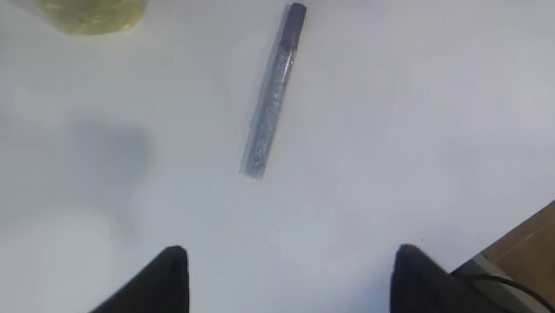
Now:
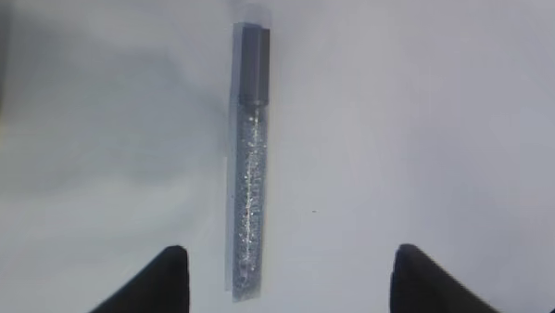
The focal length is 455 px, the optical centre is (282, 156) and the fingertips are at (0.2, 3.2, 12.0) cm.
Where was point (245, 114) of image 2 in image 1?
[282, 50]
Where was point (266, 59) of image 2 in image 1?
[301, 23]
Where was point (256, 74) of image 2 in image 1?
[294, 29]
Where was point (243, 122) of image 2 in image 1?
[280, 55]
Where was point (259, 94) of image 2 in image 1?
[294, 41]
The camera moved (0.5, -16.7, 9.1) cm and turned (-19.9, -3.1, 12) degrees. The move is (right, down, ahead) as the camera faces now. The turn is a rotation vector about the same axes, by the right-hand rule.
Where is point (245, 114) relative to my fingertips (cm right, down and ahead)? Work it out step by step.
Match in image 1: (282, 50)
Lens distortion: small
Without the rotation = (282, 50) rotated by (19.9, 3.1, -12) degrees = (265, -138)
Shift in y = -138 - 114 = -252 px
Pixels from centre = -138 - 156 = -294 px
Depth = (focal length * move down - pixels from centre * move ahead) / shift = (455 * (-16.7) - (-294) * 9.1) / (-252) = (-7598.5 - (-2675.4)) / (-252) = -4923.1 / (-252) = 19.5 cm
Right of the camera = (x - centre x) * depth / focal length = (245 - 282) * 19.5 / 455 = -1.6 cm
Down from the camera = (y - centre y) * depth / focal length = (114 - 156) * 19.5 / 455 = -1.8 cm
From the fingertips = (right, down, depth) - fingertips = (-1.6, -1.8, 19.5) - (0.2, 3.2, 12.0) = (-1.8, -5.0, 7.5) cm
Between the fingers? no
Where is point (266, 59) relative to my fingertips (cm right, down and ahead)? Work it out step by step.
Match in image 1: (301, 23)
Lens distortion: small
Without the rotation = (301, 23) rotated by (19.9, 3.1, -12) degrees = (279, -181)
Shift in y = -181 - 59 = -240 px
Pixels from centre = -181 - 156 = -337 px
Depth = (focal length * move down - pixels from centre * move ahead) / shift = (455 * (-16.7) - (-337) * 9.1) / (-240) = (-7598.5 - (-3066.7)) / (-240) = -4531.8 / (-240) = 18.9 cm
Right of the camera = (x - centre x) * depth / focal length = (266 - 282) * 18.9 / 455 = -0.7 cm
Down from the camera = (y - centre y) * depth / focal length = (59 - 156) * 18.9 / 455 = -4.0 cm
From the fingertips = (right, down, depth) - fingertips = (-0.7, -4.0, 18.9) - (0.2, 3.2, 12.0) = (-0.9, -7.2, 6.9) cm
Between the fingers? no
